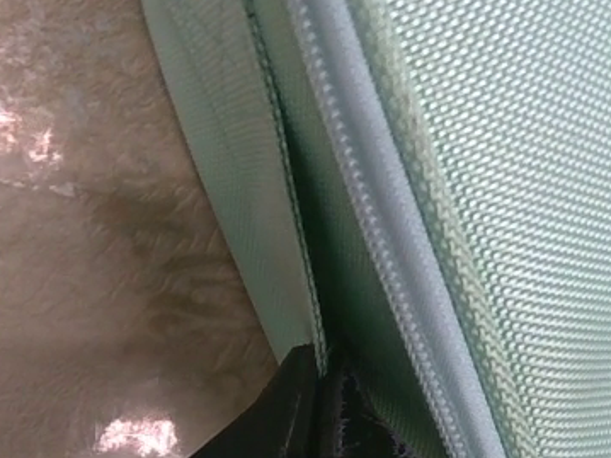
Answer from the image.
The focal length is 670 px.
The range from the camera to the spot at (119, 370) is 6.6in.
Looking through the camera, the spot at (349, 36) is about 3.4in away.
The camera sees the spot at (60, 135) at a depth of 6.2in.
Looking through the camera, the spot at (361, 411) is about 4.1in away.
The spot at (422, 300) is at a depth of 3.7in.
